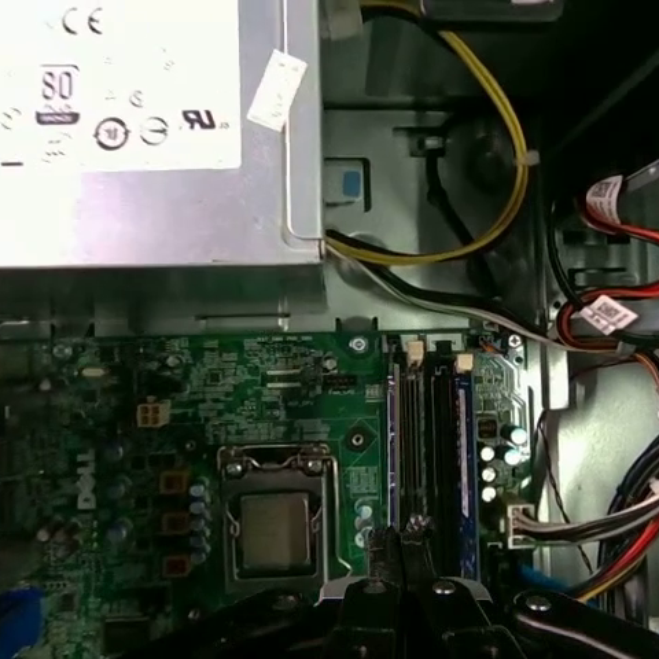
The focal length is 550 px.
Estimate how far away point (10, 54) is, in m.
0.105
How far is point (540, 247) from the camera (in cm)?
26.2
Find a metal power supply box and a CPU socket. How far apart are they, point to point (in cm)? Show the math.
Metal power supply box: pixel (121, 172), depth ≈ 10.6 cm
CPU socket: pixel (279, 488), depth ≈ 24.1 cm
Offset in the image plane ≈ 10.0 cm
Depth offset = 24.1 − 10.6 = 13.5 cm
Straight-line distance = √(offset in the image plane² + depth offset²) = √(10.0² + 13.5²) = 16.8 cm
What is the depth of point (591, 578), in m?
0.205
